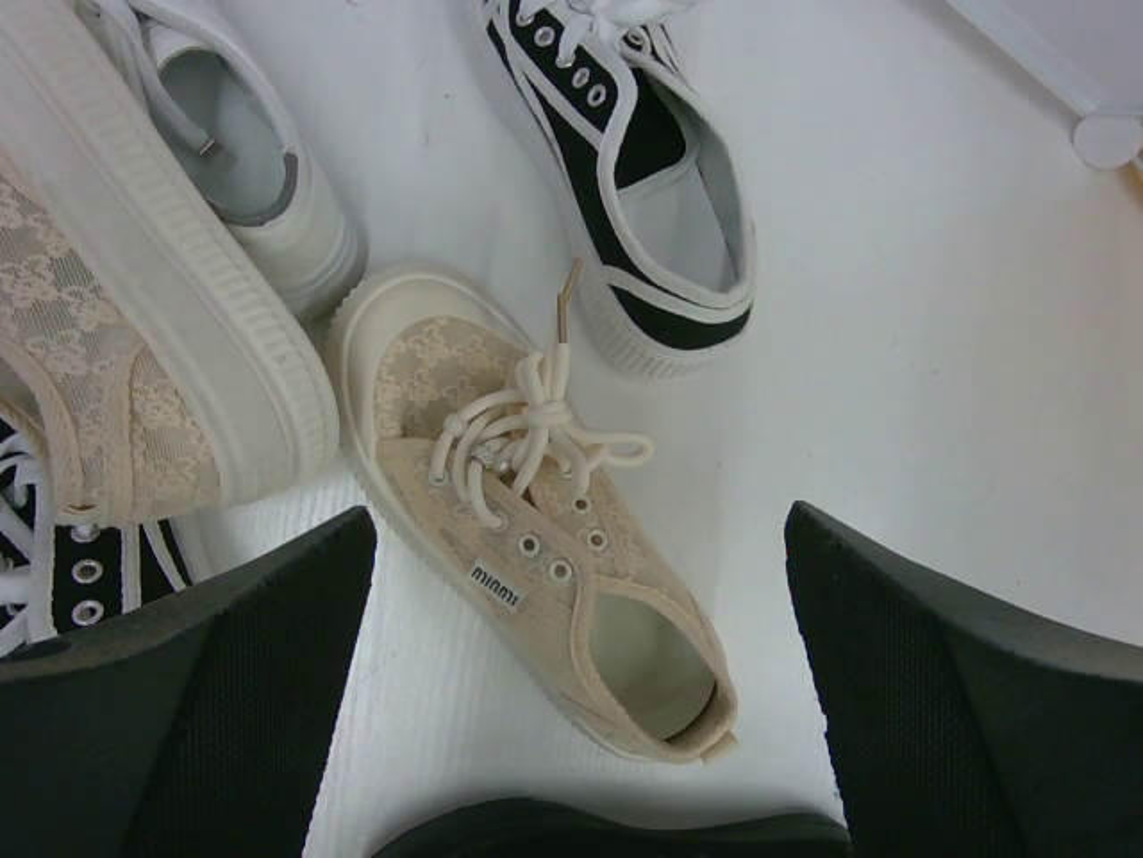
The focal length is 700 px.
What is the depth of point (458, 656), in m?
0.329
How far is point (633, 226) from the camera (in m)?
0.354
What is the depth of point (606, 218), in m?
0.285
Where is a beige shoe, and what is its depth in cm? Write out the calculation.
Pixel: (474, 456)
Opposite edges: (354, 293), (733, 720)
Span in pixels = √((733 - 354)² + (720 - 293)²) = 571 px
Real span ≈ 22.8 cm
Distance from the camera = focal length × real span / span in pixels = 700 × 22.8 / 571 = 28.0 cm
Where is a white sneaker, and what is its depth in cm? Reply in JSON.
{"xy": [181, 58], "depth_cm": 27.9}
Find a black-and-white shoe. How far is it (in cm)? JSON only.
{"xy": [581, 75], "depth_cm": 28.1}
